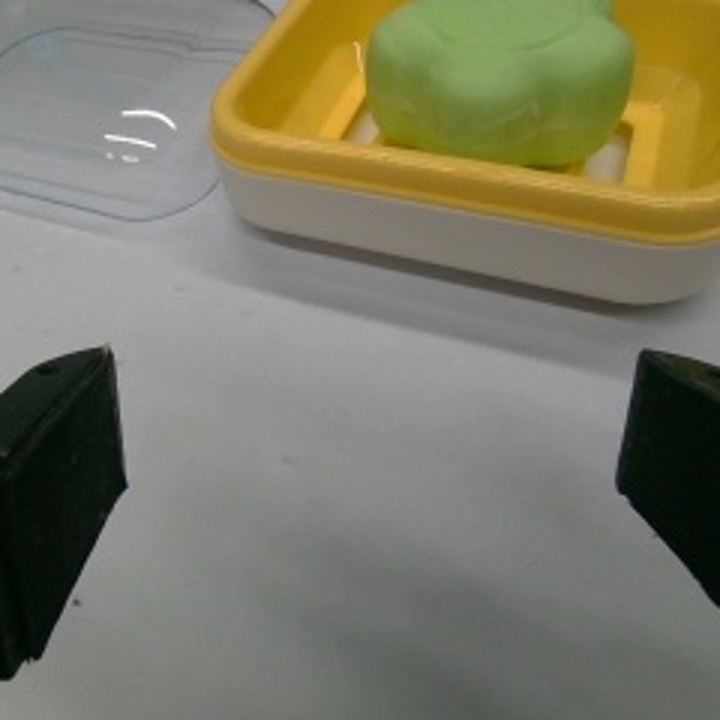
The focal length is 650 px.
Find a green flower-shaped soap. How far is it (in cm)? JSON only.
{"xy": [502, 79], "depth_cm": 14.6}
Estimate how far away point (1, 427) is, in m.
0.076
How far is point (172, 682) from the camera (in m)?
0.123
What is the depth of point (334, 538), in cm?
13.5
